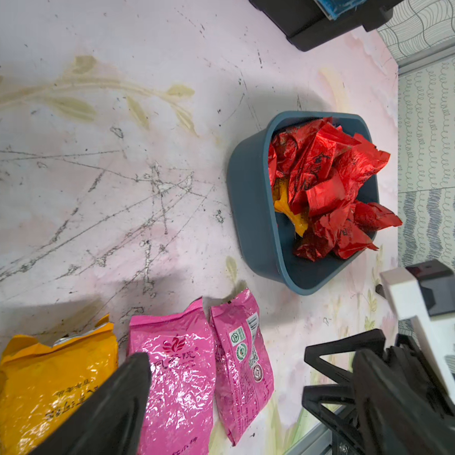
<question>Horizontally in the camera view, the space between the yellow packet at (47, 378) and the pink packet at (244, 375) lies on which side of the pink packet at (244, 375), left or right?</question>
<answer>Left.</answer>
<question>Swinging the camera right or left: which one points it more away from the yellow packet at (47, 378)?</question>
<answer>Right.</answer>
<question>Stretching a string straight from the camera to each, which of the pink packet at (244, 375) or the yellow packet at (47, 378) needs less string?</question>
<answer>The yellow packet.</answer>
